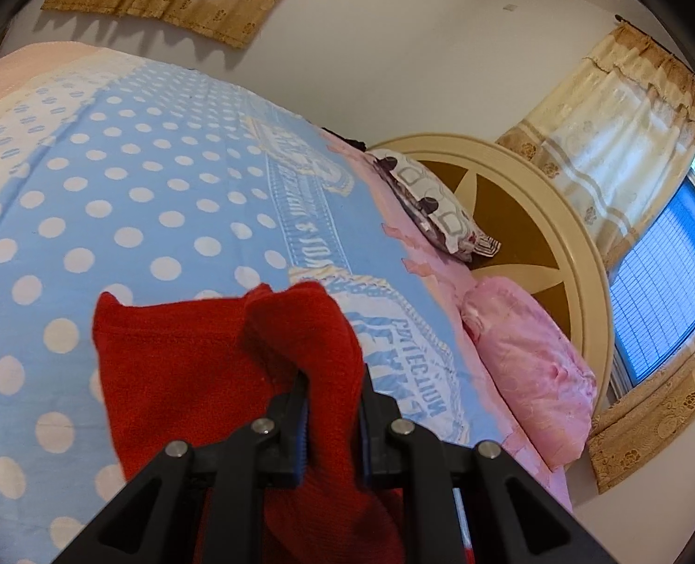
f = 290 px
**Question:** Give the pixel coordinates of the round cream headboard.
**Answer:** x=551, y=243

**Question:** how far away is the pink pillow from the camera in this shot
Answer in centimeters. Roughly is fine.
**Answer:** Estimated at 48 centimeters.

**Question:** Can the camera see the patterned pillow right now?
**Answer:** yes

